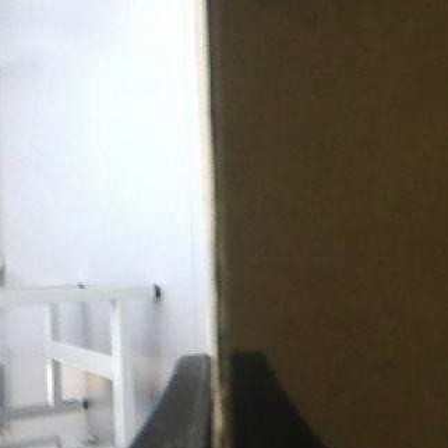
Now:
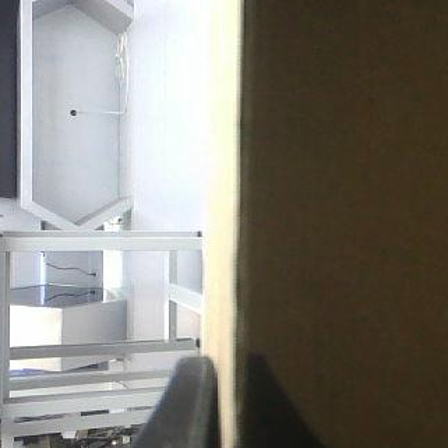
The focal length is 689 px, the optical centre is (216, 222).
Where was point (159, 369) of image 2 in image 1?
[44, 436]
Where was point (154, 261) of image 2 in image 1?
[32, 319]
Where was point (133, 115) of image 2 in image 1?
[2, 166]
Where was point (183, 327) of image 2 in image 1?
[69, 388]
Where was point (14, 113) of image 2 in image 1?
out of view
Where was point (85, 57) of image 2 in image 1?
out of view
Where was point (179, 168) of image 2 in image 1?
[56, 218]
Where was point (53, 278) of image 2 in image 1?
out of view
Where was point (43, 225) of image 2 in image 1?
out of view
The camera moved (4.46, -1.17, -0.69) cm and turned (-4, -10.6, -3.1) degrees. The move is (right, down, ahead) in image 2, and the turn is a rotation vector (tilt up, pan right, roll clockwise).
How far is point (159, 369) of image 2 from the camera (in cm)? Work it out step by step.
In image 1: (44, 436)
Lens distortion: small
Corrected for the turn = (44, 436) rotated by (4, 10.6, 3.1) degrees = (167, 373)
Shift in x = 167 - 159 = 8 px, too small to triangulate
Estimated depth ≈ 360.6 cm
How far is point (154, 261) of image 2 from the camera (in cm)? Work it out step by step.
In image 1: (32, 319)
Lens distortion: small
Corrected for the turn = (32, 319) rotated by (4, 10.6, 3.1) degrees = (161, 262)
Shift in x = 161 - 154 = 7 px, too small to triangulate
Estimated depth ≈ 385.7 cm
